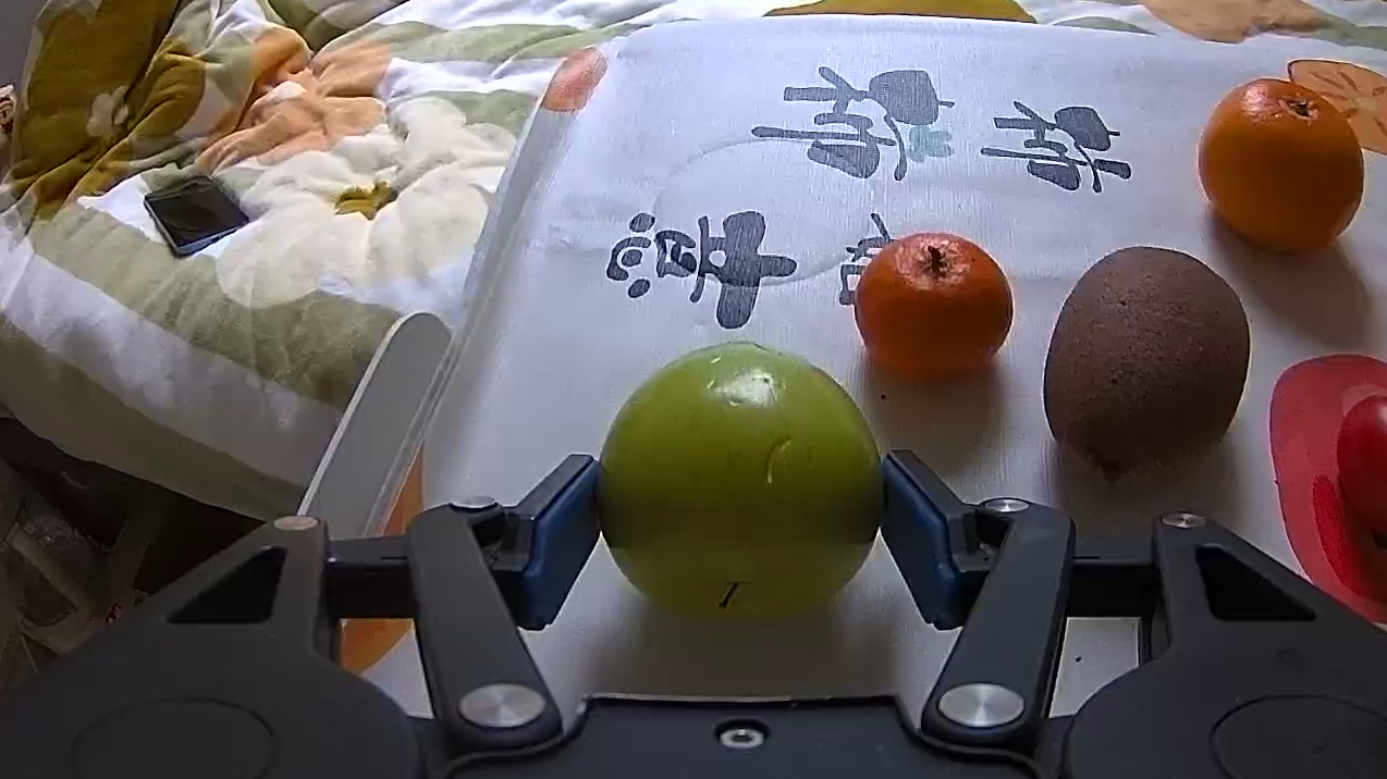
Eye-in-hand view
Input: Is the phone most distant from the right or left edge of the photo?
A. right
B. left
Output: A
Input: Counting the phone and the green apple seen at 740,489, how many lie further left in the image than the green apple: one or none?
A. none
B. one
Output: B
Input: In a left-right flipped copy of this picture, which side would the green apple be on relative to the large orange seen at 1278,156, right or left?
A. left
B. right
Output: B
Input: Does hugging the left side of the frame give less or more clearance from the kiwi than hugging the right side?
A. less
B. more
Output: B
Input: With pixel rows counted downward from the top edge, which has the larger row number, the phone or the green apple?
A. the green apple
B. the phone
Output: A
